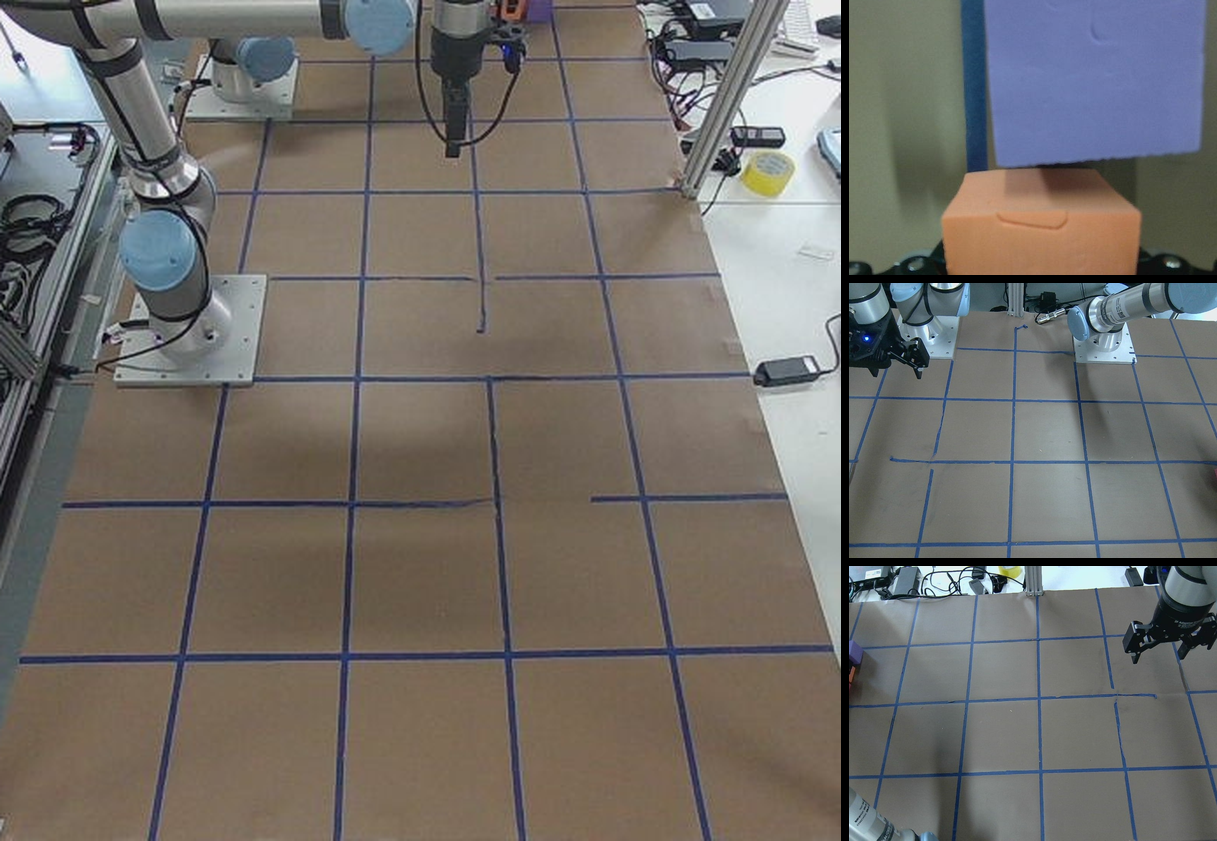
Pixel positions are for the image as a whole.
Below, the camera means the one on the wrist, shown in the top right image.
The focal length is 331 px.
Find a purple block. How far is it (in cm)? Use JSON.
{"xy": [1094, 70], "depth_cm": 8.9}
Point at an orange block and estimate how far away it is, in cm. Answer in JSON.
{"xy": [1041, 250], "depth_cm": 10.4}
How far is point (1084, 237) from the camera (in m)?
0.10
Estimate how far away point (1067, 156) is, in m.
0.09
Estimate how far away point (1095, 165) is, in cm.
15.9
